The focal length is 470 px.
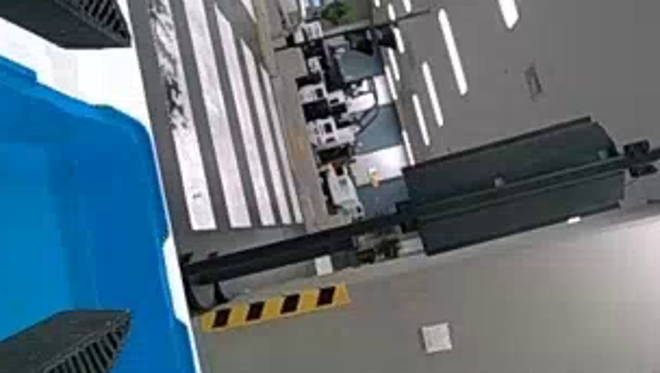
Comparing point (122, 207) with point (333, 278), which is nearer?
point (122, 207)

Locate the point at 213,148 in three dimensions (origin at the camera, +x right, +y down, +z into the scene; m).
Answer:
(-0.839, -0.274, 3.349)

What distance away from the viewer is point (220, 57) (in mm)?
4020

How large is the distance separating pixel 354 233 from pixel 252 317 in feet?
3.488

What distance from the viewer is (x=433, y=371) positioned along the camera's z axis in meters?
2.336

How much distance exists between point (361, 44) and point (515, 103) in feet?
9.721

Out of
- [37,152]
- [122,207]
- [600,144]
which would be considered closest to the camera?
[37,152]

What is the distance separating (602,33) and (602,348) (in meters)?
2.009

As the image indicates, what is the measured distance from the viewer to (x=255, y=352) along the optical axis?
8.004ft

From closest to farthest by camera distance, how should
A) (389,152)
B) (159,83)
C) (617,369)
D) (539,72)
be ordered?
(617,369)
(159,83)
(539,72)
(389,152)

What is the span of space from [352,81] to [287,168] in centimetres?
231.5

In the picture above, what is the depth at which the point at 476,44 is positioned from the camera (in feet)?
18.688

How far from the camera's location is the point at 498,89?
534.9 centimetres

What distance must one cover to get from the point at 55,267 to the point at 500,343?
2.285m

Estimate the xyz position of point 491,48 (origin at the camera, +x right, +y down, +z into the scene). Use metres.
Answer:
(1.764, -1.515, 5.229)

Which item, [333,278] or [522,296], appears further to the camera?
[333,278]

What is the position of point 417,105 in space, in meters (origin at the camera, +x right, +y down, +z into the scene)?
(1.430, -1.341, 7.810)

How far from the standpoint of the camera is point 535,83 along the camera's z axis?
434.0 cm

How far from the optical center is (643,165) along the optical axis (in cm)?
159.1

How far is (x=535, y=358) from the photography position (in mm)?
2290

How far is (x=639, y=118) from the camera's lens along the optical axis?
2.963 metres

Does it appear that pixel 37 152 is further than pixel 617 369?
No

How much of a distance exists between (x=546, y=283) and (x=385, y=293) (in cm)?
75.8
